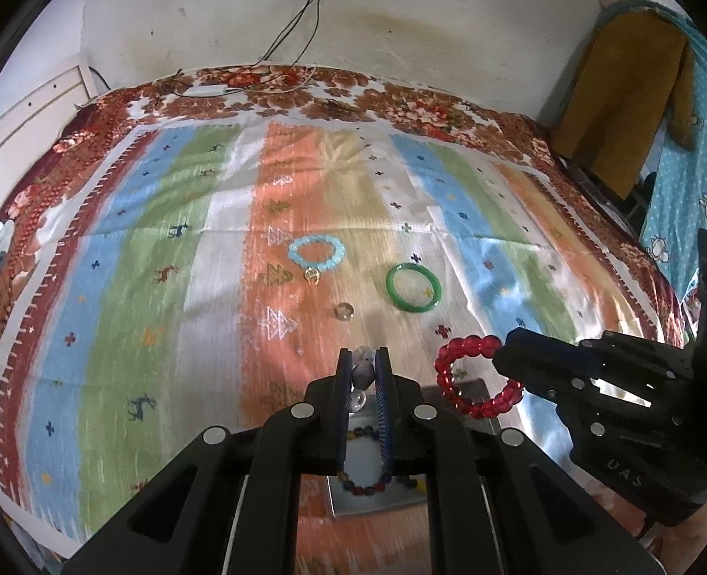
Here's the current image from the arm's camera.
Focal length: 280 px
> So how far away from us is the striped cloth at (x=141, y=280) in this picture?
Looks like 0.279m.
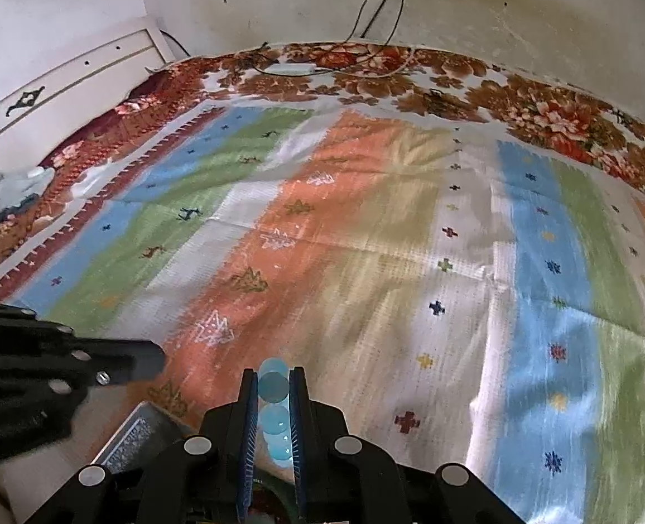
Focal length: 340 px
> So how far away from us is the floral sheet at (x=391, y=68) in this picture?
Looks like 0.828m.
